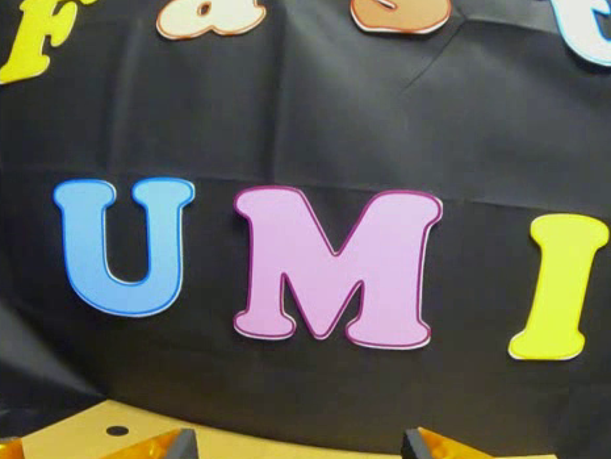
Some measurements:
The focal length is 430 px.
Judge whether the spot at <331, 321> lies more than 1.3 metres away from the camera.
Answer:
no
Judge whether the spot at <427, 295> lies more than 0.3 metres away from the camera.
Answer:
yes
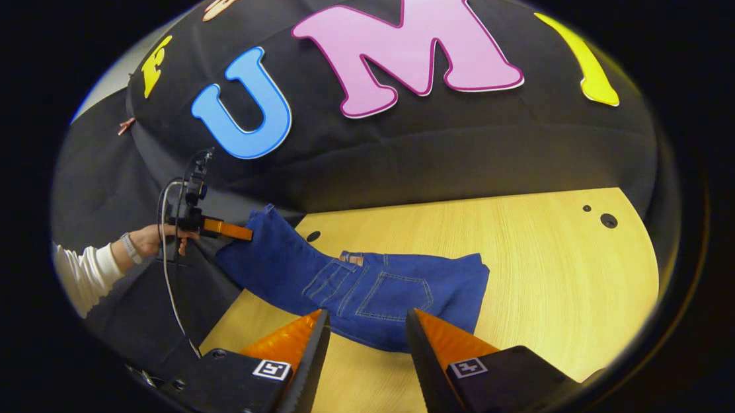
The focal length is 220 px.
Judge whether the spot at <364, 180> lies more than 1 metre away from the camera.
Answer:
no
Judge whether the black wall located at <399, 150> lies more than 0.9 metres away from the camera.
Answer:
no
